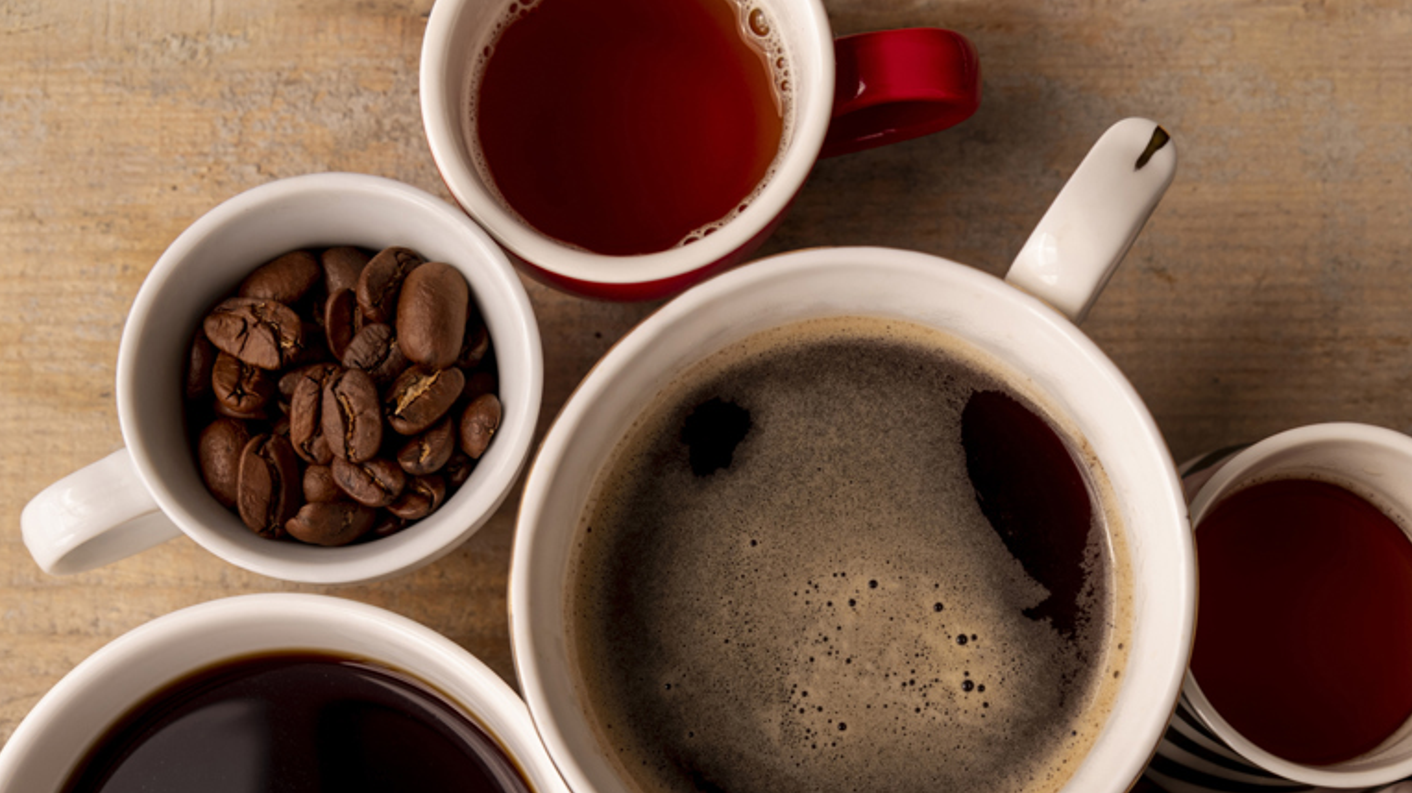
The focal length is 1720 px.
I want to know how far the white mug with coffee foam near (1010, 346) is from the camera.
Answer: 22.4 cm
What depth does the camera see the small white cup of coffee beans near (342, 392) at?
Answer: 23.7 cm
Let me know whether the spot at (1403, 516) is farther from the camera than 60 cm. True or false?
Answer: false
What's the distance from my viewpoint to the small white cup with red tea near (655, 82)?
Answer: 25.6 cm
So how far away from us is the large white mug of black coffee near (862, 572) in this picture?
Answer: 23.0 cm
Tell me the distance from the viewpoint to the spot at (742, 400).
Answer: 23.1 cm
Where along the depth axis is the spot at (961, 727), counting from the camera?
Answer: 23.1 cm
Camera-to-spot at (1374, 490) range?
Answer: 25.3 cm
